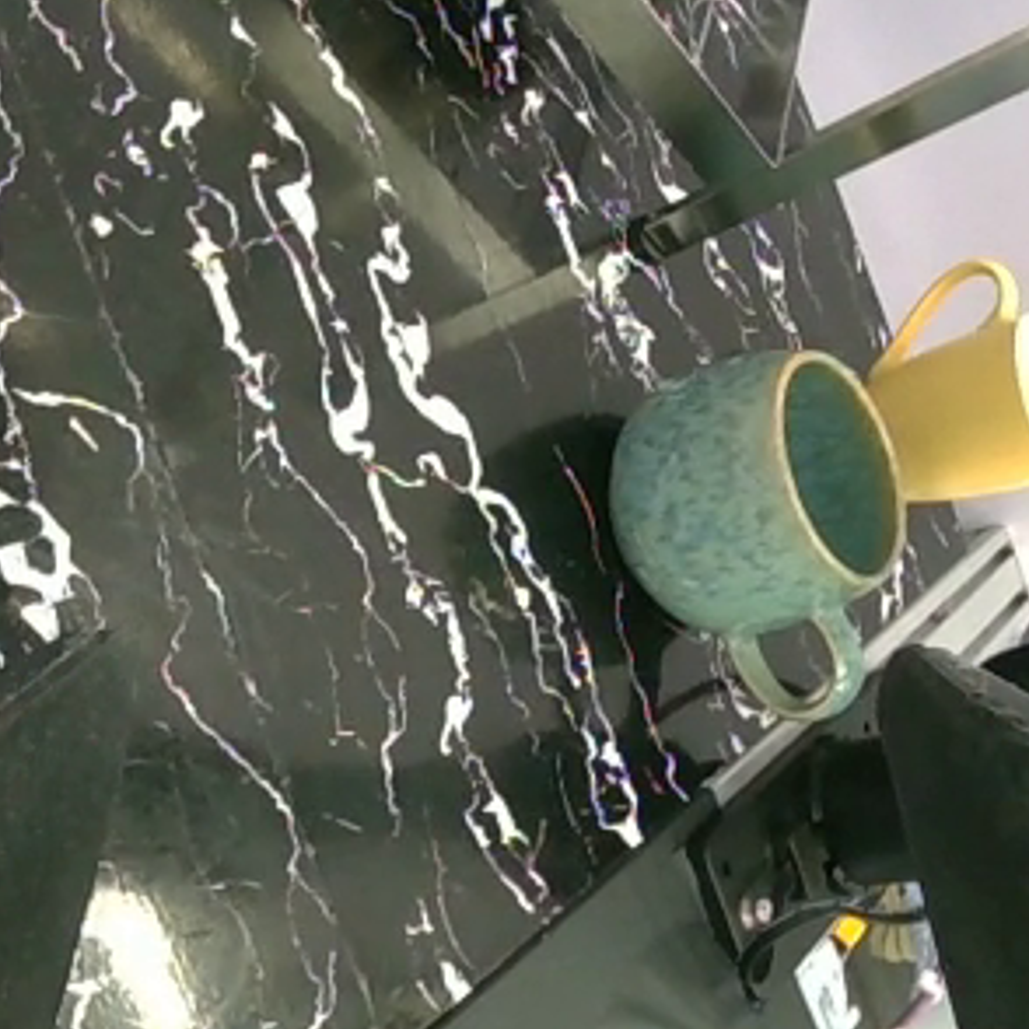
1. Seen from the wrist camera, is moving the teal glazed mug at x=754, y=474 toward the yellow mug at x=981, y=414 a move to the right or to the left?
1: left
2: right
2
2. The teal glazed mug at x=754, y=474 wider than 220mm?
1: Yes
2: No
2
